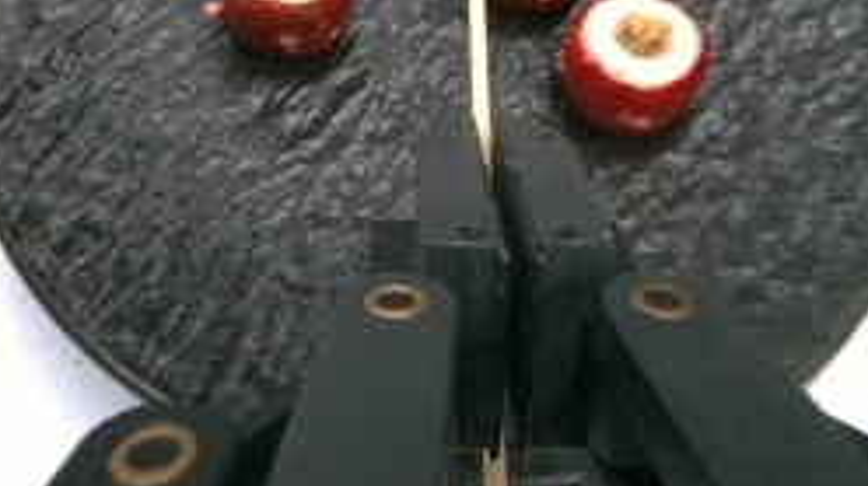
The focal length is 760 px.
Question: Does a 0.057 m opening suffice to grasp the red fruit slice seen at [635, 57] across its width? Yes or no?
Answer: yes

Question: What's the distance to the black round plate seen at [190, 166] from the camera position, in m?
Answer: 0.155 m

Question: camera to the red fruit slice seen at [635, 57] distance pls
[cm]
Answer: 15.7 cm

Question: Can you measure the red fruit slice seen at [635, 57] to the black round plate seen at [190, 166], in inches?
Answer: 3.7 in

